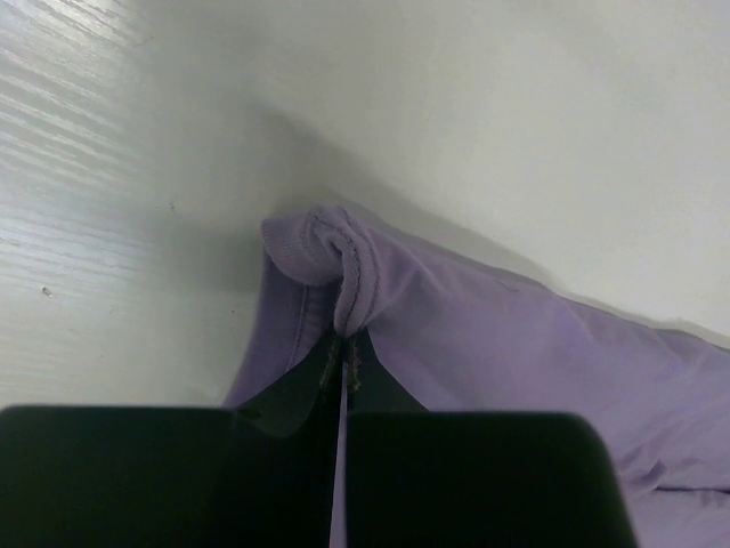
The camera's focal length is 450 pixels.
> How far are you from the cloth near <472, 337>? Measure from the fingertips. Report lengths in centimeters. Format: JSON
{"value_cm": 6}
